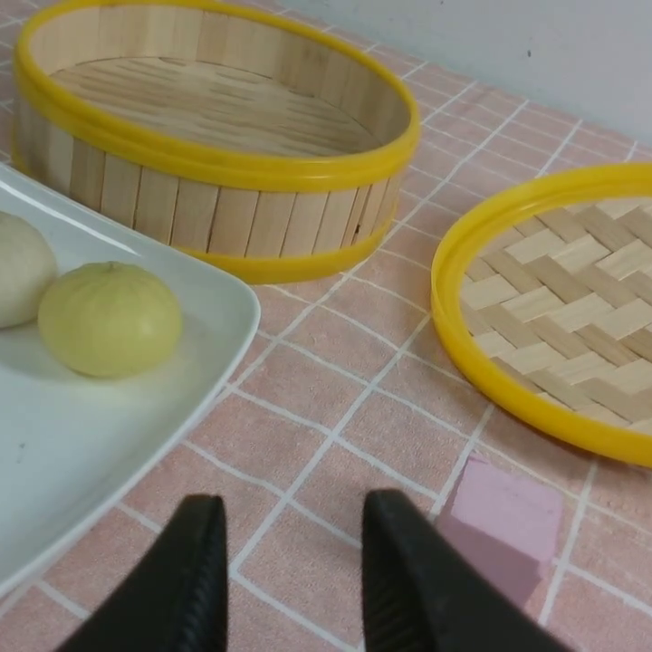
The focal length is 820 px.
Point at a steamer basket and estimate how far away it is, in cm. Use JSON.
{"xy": [216, 208], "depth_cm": 38.6}
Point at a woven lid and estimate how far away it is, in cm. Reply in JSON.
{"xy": [642, 307], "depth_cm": 41.9}
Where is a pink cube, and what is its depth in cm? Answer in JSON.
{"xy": [511, 525], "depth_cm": 26.6}
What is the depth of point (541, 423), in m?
0.35
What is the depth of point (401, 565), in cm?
9.2
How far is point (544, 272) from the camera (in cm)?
44.3
